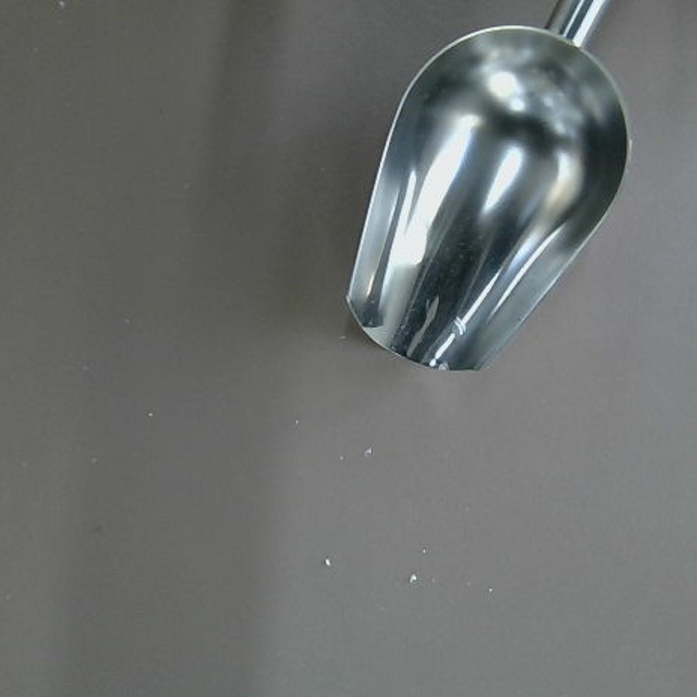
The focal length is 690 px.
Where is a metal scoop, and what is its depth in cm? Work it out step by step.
Location: (503, 167)
Edges: (440, 368), (544, 30)
Apparent size = √((544 - 440)² + (368 - 30)²) = 354 px
Real size ≈ 14.5 cm
Distance from the camera = focal length × real size / apparent size = 690 × 14.5 / 354 = 28.3 cm
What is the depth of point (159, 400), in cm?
31.9
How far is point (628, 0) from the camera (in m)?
0.326
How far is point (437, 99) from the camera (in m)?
0.288
